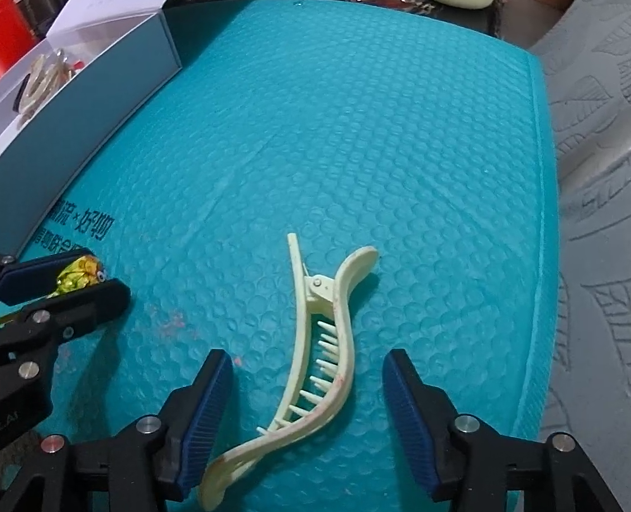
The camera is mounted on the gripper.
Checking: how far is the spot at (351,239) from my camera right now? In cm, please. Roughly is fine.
Around 14 centimeters.
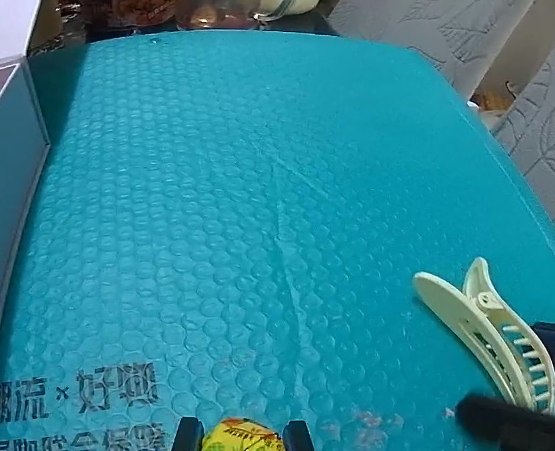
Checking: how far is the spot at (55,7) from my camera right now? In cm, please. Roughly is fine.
Around 35 centimeters.
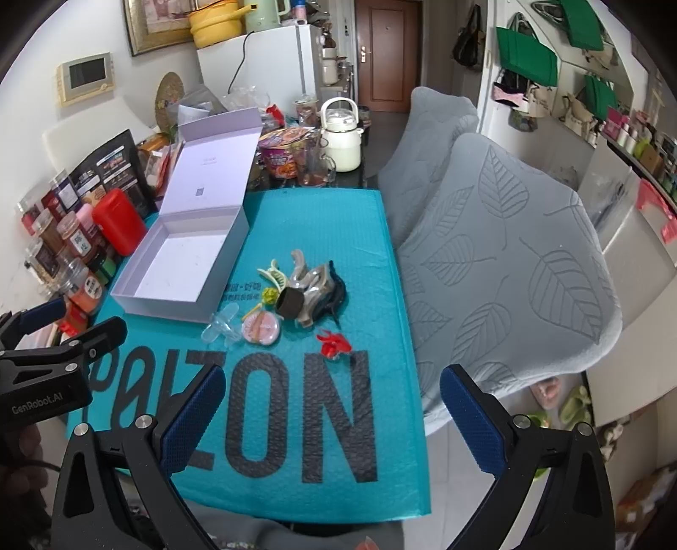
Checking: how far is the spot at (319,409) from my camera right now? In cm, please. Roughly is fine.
Around 29 centimeters.
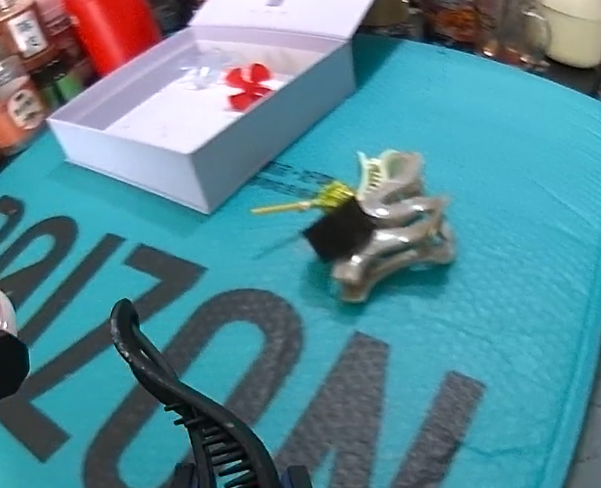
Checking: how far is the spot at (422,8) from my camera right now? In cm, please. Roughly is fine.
Around 59 centimeters.
